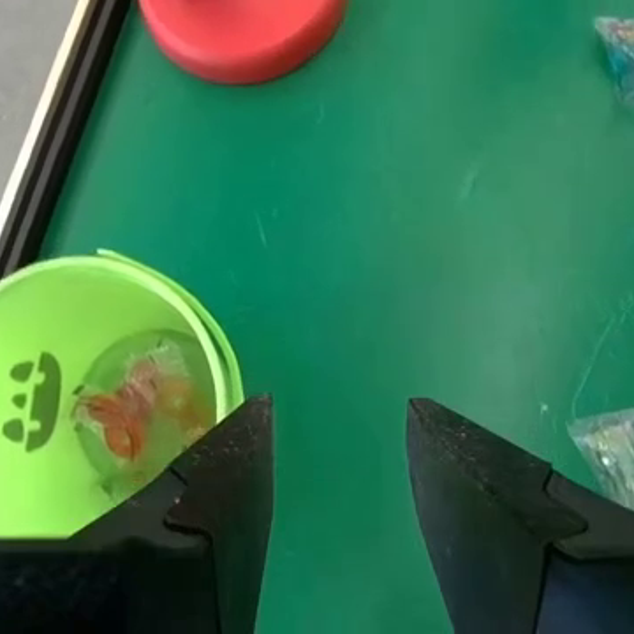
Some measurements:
How much reach is still needed along the approach axis to get level with the lime-green cup (inches)? 6.3
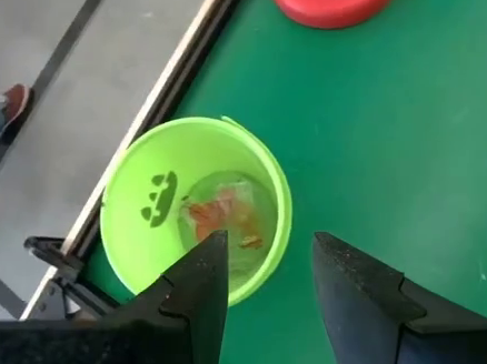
How much reach is still needed along the approach axis to get level with the lime-green cup (inches)? 8.8
